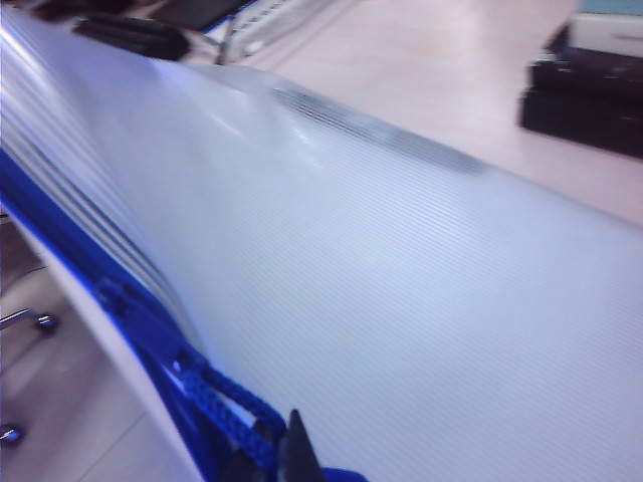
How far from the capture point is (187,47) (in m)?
0.682

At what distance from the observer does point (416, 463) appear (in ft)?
0.729

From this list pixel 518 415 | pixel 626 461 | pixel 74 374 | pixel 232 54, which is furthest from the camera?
pixel 74 374

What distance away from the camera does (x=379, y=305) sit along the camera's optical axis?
27.9 centimetres

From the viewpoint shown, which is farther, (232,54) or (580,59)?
(232,54)

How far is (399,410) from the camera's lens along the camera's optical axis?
240mm

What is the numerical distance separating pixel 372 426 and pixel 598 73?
25.7 cm

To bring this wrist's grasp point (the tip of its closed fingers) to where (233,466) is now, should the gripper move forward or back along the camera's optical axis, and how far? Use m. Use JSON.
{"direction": "back", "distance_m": 0.018}

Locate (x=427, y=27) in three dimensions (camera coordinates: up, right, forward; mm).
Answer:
(228, 108, 495)

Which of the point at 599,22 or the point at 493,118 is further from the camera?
the point at 493,118

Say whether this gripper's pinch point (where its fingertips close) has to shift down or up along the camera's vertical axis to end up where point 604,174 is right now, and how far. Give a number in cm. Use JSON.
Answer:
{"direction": "up", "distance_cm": 7.9}

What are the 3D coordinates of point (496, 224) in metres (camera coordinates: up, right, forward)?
(0.010, 0.110, 0.297)

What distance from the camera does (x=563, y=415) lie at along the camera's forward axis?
215 mm

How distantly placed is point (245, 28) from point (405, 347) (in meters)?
0.511

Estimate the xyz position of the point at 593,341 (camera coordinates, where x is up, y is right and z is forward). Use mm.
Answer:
(-52, 134, 231)

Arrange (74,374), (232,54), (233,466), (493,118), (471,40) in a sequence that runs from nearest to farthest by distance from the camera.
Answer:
(233,466)
(493,118)
(471,40)
(232,54)
(74,374)

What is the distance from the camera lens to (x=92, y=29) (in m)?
0.794

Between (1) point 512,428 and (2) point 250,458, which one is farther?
(1) point 512,428

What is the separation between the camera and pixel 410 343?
261mm

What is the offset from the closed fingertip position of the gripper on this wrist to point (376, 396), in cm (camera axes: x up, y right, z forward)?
(-4.7, 3.5, 15.1)

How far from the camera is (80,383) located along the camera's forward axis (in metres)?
1.348

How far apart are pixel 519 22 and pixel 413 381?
37.0 cm

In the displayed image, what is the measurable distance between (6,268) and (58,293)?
0.427 metres

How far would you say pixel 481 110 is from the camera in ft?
1.234

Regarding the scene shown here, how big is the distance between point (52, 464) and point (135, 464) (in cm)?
26.0

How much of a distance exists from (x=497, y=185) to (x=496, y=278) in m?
0.078

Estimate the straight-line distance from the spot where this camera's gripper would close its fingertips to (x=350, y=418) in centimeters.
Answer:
15.5
